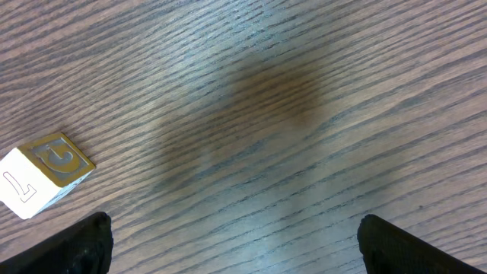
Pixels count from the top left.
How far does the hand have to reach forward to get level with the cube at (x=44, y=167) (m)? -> 0.032 m.
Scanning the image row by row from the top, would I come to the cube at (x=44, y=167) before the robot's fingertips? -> Yes.
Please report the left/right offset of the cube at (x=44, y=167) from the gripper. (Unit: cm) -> Left by 9.9 cm.
